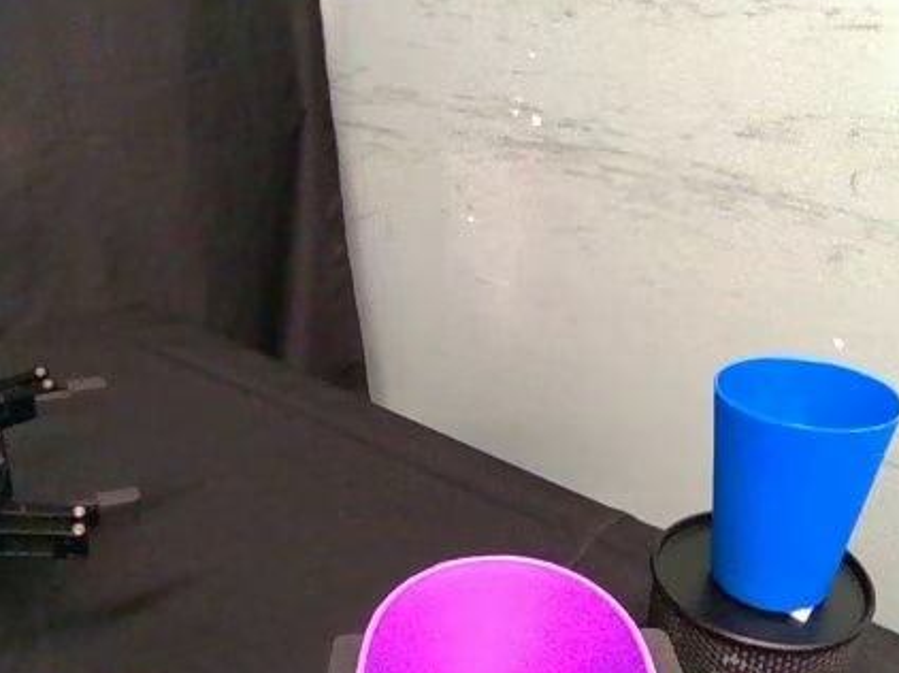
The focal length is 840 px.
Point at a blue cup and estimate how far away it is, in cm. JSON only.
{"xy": [816, 486], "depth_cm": 28.1}
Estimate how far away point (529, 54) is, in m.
0.795
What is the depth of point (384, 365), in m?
1.117
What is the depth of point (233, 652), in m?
0.426
